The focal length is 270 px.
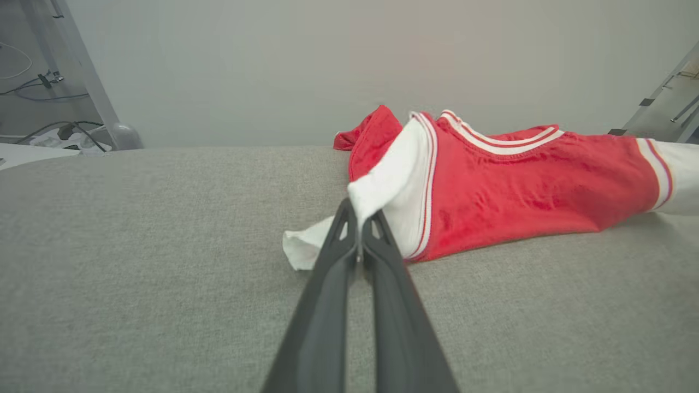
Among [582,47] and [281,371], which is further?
[582,47]

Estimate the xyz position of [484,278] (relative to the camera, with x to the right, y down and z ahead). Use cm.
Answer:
(10.4, 7.0, 20.2)

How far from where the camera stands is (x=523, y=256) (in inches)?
8.83

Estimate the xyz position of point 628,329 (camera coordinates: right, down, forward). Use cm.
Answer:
(21.2, 10.7, 18.7)

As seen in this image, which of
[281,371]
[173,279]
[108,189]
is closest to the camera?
[281,371]

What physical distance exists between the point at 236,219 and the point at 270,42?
1.089ft

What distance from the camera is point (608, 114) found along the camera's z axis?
641mm

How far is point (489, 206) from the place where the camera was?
0.814 feet

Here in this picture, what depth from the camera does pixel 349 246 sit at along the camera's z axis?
0.08 metres

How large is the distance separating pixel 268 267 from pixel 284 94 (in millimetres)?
380

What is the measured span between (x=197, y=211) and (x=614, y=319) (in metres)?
0.34

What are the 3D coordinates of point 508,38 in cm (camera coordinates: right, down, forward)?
(28.8, -27.0, 46.9)

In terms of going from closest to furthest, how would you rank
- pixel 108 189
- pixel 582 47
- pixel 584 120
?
pixel 108 189 < pixel 582 47 < pixel 584 120

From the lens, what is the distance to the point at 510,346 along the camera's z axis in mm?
167

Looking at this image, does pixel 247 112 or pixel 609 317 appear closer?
pixel 609 317

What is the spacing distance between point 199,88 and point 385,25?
33.1 centimetres

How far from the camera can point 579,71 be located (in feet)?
1.77

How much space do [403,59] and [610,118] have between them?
0.60 meters

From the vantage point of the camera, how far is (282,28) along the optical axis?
408 millimetres

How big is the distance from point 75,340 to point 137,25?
43.2cm

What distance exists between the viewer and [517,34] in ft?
1.53

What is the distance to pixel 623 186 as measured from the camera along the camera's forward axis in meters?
0.25

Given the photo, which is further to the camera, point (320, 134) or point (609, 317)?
point (320, 134)
